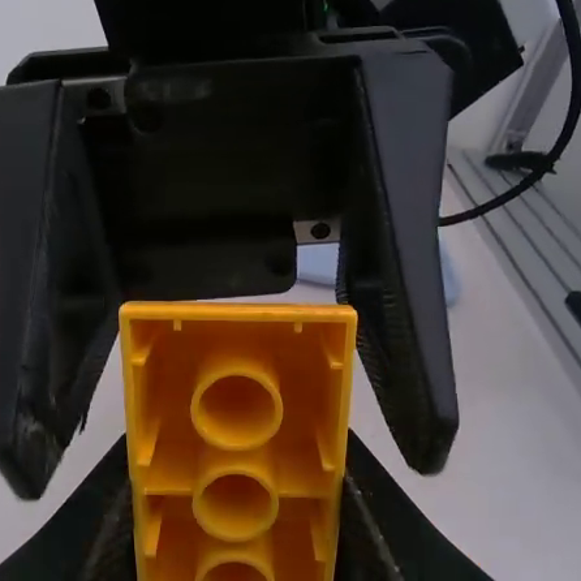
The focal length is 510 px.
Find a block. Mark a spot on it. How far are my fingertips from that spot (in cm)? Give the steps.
Where the fingertips would meet: pixel (241, 457), depth ~ 9.5 cm
Block: pixel (237, 465), depth ~ 7.2 cm
Forward = object depth - fingertip depth = 7.2 - 9.5 = -2.3 cm
Right of the fingertips ~ -0.1 cm
Down from the fingertips ~ -0.7 cm
Distance = sqrt(forward**2 + right**2 + down**2) = sqrt((-2.3)**2 + (-0.1)**2 + (-0.7)**2) = 2.4 cm
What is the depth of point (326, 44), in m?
0.12
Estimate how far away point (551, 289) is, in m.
0.56
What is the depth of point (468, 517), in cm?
33.4
